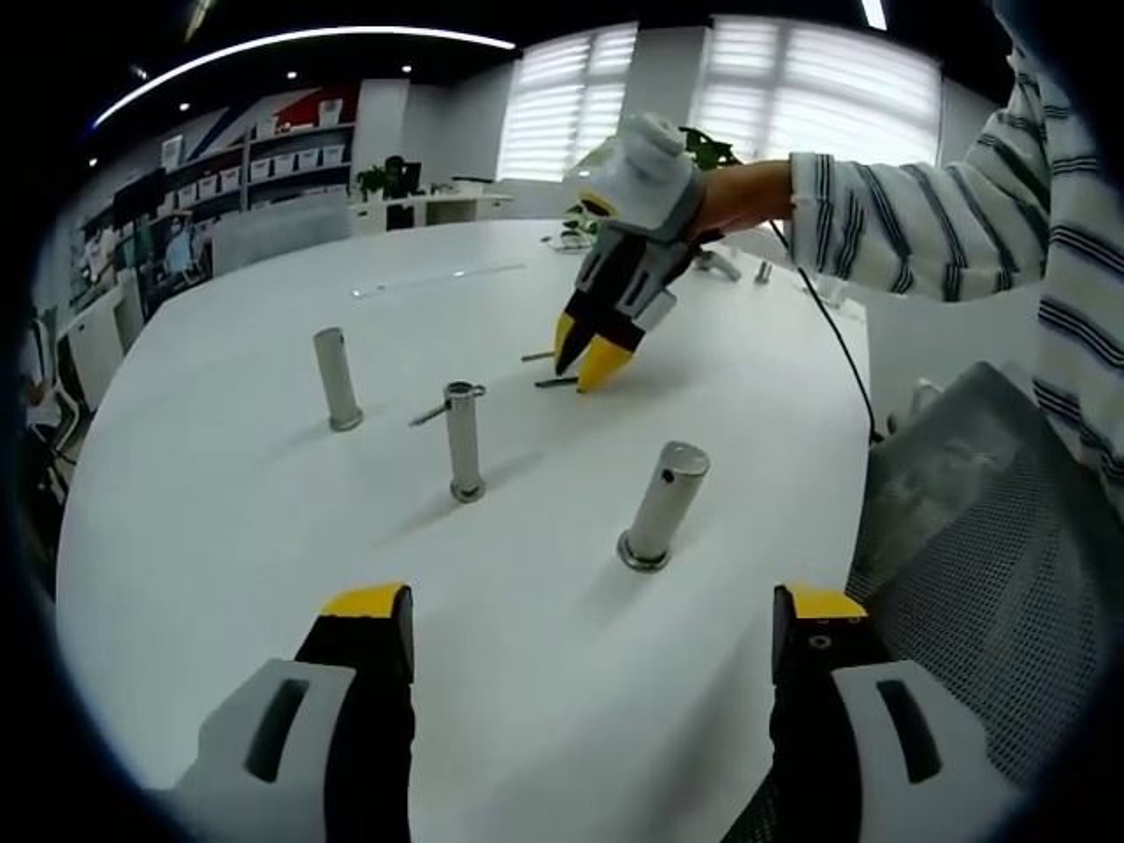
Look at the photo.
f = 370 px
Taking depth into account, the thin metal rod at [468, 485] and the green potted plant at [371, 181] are 345.6 centimetres apart.
